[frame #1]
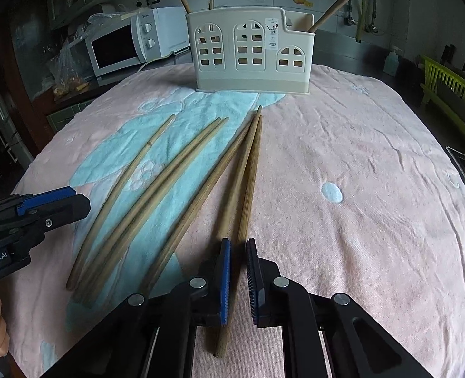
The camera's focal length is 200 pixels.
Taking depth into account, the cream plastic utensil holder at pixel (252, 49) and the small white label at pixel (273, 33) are 4.0 centimeters apart.
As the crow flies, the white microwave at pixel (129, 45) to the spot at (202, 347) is 97.4 centimeters.
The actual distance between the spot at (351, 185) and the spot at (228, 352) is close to 16.2 centimeters.
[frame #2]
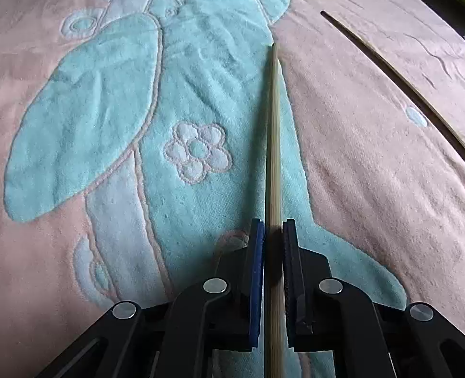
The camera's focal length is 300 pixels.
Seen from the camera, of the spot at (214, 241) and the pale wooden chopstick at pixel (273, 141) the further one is the pale wooden chopstick at pixel (273, 141).
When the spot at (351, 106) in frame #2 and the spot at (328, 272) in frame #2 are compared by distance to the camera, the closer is the spot at (328, 272) in frame #2.
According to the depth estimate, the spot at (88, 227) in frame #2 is 13.3 centimeters from the camera.
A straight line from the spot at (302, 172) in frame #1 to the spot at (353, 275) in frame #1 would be 9.8 centimeters long.
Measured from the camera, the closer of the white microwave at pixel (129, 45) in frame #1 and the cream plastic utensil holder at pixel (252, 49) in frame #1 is the cream plastic utensil holder.
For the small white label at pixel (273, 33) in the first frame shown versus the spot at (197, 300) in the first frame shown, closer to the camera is the spot at (197, 300) in the first frame shown.
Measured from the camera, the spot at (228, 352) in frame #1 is 8.4 centimeters away.
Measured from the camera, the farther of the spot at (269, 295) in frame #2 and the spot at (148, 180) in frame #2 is the spot at (148, 180) in frame #2.
